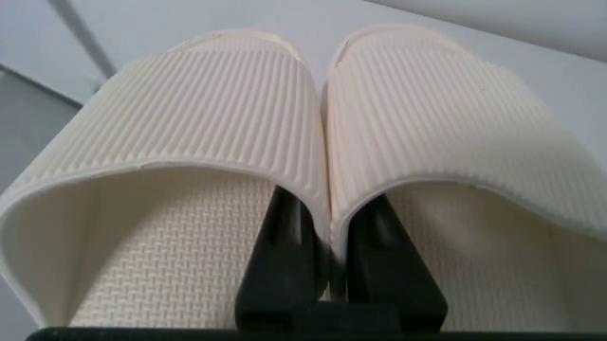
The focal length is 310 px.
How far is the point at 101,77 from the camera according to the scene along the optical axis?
30.30 inches
